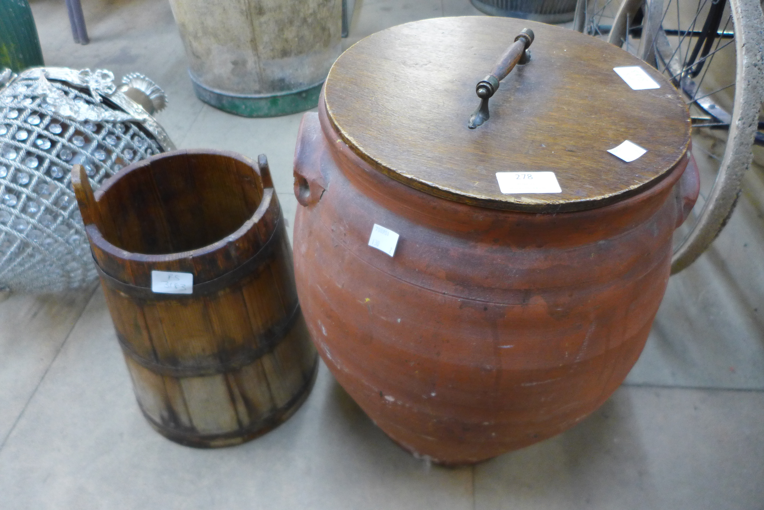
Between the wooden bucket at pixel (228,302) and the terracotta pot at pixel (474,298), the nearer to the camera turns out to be the terracotta pot.
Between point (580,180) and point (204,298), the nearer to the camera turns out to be point (580,180).
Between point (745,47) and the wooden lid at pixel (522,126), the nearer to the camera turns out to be the wooden lid at pixel (522,126).
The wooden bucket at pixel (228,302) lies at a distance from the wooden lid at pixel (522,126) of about 39.1 cm.
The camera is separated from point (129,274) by 84.3 cm.
